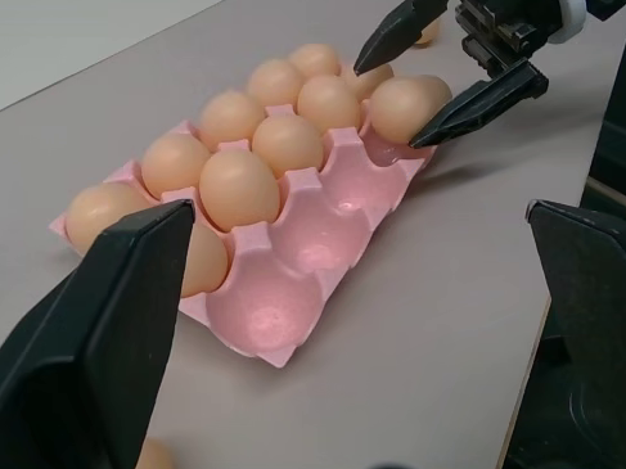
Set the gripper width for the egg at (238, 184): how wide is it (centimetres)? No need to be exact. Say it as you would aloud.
Four centimetres

